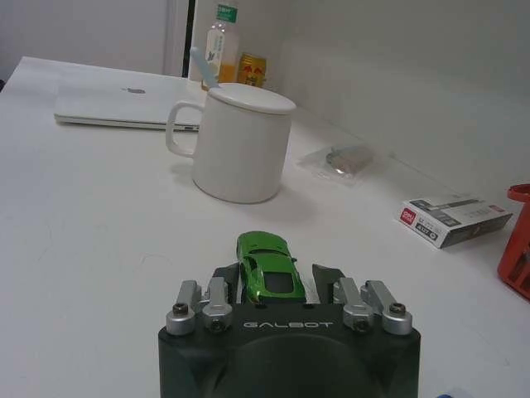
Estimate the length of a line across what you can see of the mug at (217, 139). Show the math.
Real size ≈ 11.8 cm
Edges: (167, 129), (286, 153)
Size in pixels = √((286 - 167)² + (153 - 129)²) = 121 px
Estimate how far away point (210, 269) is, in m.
0.225
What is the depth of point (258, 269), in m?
0.200
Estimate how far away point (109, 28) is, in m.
1.804
